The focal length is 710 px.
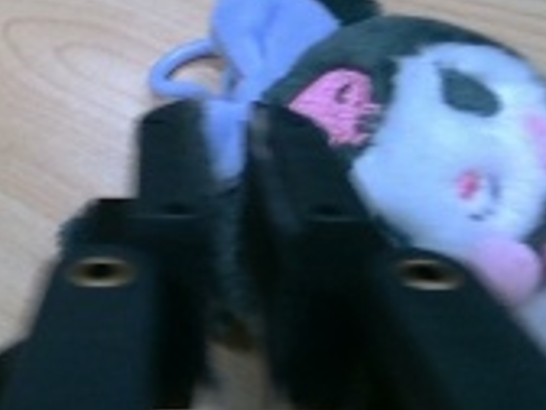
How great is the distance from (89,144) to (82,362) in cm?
12.5

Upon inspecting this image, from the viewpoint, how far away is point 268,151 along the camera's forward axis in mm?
95

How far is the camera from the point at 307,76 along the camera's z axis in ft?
0.393

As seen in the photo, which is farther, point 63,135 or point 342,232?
point 63,135

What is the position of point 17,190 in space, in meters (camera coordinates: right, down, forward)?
(-0.064, -0.003, 0.170)

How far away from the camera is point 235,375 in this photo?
0.148m

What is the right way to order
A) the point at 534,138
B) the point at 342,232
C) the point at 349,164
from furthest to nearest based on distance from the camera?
the point at 534,138 > the point at 349,164 > the point at 342,232

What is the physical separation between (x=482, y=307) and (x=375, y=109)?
4.7cm

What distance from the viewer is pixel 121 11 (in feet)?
0.670

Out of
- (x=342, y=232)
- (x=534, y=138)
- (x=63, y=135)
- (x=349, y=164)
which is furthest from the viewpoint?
(x=63, y=135)

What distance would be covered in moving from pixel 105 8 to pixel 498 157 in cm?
13.1

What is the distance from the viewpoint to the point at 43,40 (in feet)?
0.648

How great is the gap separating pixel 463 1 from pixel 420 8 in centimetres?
1.2

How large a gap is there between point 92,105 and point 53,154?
0.060ft

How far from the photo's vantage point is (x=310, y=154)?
0.094 m

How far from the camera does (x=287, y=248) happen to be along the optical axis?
7.8 cm

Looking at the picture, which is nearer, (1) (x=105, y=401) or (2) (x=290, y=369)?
(1) (x=105, y=401)

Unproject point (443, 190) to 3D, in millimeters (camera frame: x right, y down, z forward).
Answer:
(26, -3, 114)

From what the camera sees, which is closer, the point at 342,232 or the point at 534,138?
the point at 342,232

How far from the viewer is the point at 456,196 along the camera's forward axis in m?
0.115

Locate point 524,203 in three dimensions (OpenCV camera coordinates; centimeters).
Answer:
(3.9, -0.1, 11.8)

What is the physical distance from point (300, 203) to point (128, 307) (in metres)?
0.025

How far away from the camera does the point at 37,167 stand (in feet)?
0.571
